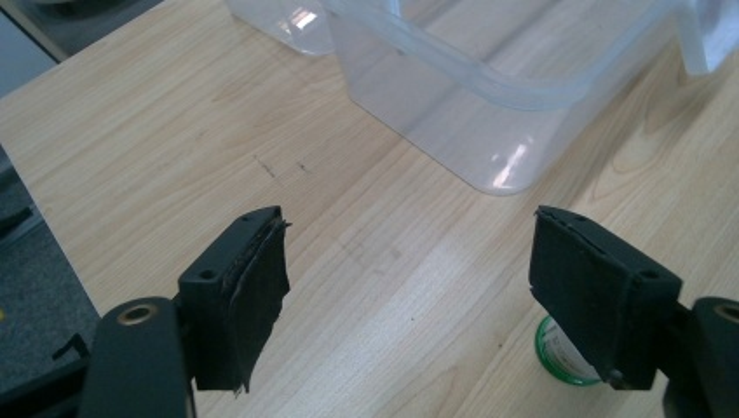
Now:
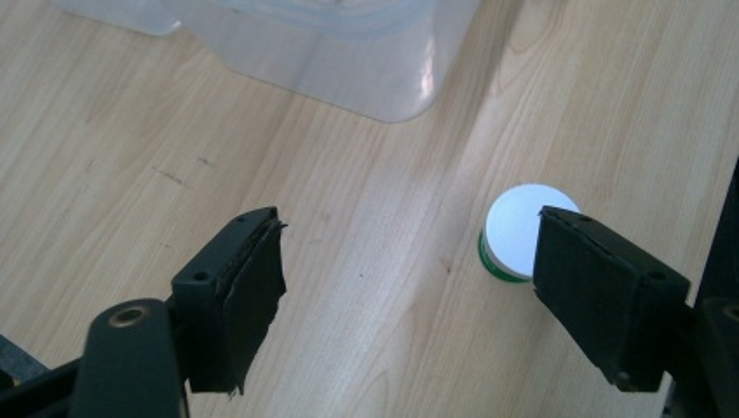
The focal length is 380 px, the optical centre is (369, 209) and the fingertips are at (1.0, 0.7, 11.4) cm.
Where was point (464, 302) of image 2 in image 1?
[508, 382]
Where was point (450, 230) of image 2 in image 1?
[512, 308]
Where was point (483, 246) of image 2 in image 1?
[542, 334]
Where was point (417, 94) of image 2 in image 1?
[515, 176]
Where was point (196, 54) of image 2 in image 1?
[327, 79]
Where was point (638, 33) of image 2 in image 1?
out of view
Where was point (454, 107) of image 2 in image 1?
[545, 198]
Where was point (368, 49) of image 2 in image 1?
[491, 114]
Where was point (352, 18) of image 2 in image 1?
[492, 81]
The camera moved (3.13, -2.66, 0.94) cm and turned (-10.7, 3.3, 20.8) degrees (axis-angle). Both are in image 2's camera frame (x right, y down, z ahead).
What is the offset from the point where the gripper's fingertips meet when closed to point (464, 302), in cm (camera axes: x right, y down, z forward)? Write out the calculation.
Match in image 1: (508, 382)
Lens distortion: small
Without the rotation = (508, 382) rotated by (10.7, -3.3, -20.8) degrees = (514, 250)
Disparity in y = 250 − 302 = -52 px
Pixels from centre = 250 − 209 = 41 px
Depth = (focal length × move down − pixels from centre × move ahead) ÷ disparity = (380 × (-2.66) − 41 × 0.94) ÷ (-52) = (-1010.8 − 38.54) ÷ (-52) = -1049.34 ÷ (-52) = 20.2 cm
Right of the camera = (x − centre x) × depth ÷ focal length = (464 − 369) × 20.2 ÷ 380 = 5.0 cm
Down from the camera = (y − centre y) × depth ÷ focal length = (302 − 209) × 20.2 ÷ 380 = 4.9 cm
Offset = (right, down, depth) − fingertips = (5.0, 4.9, 20.2) − (1.0, 0.7, 11.4) = (4.0, 4.2, 8.8) cm
Between the fingers? no
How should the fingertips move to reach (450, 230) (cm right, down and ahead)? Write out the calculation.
Match in image 1: (512, 308)
Lens distortion: small
Without the rotation = (512, 308) rotated by (10.7, -3.3, -20.8) degrees = (498, 185)
Disparity in x = 498 − 450 = 48 px
Pixels from centre = 498 − 369 = 129 px
Depth = (focal length × move right − pixels from centre × move ahead) ÷ disparity = (380 × 3.13 − 129 × 0.94) ÷ 48 = (1189.4 − 121.26) ÷ 48 = 1068.14 ÷ 48 = 22.3 cm
Right of the camera = (x − centre x) × depth ÷ focal length = (450 − 369) × 22.3 ÷ 380 = 4.8 cm
Down from the camera = (y − centre y) × depth ÷ focal length = (230 − 209) × 22.3 ÷ 380 = 1.2 cm
Offset = (right, down, depth) − fingertips = (4.8, 1.2, 22.3) − (1.0, 0.7, 11.4) = (3.8, 0.5, 10.9) cm
Between the fingers? no
